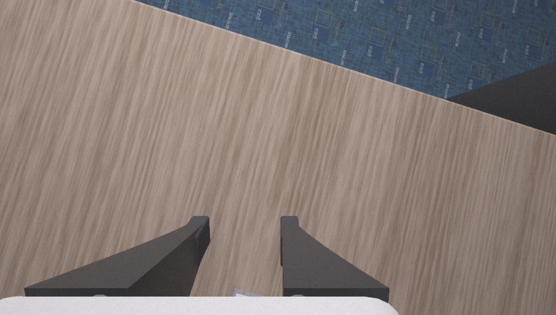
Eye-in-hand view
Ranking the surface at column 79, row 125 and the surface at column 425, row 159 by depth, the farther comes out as the surface at column 425, row 159.
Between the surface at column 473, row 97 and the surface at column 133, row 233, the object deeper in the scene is the surface at column 473, row 97.
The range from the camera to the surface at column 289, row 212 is 17.7 cm.
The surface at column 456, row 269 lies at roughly 19.1 cm from the camera.
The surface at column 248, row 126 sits 17.6 cm from the camera.
